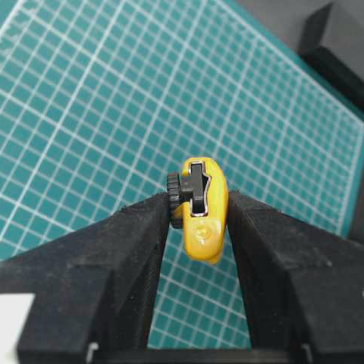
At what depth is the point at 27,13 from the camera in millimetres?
270

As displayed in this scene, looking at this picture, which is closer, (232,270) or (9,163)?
(9,163)

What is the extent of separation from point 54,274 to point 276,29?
12.89 inches

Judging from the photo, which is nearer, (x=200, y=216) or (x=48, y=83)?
(x=200, y=216)

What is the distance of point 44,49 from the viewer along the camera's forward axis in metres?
0.272

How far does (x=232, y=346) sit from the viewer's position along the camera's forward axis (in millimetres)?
308

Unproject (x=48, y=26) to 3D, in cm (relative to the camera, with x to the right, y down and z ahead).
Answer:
(-7.4, -8.6, 27.5)

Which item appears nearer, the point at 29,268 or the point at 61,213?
the point at 29,268

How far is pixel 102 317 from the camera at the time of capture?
0.080m

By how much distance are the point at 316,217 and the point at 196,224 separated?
246 millimetres

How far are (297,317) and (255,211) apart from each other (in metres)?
0.050

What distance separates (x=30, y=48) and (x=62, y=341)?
224mm

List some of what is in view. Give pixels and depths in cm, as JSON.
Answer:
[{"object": "cutter", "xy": [200, 208], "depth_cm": 14.0}]

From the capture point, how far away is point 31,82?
26.5 centimetres

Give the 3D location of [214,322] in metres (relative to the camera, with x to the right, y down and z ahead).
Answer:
(0.020, 0.087, 0.303)

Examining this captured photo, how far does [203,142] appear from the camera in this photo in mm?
319

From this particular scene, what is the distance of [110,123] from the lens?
0.286m

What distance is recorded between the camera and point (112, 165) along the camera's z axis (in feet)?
0.930
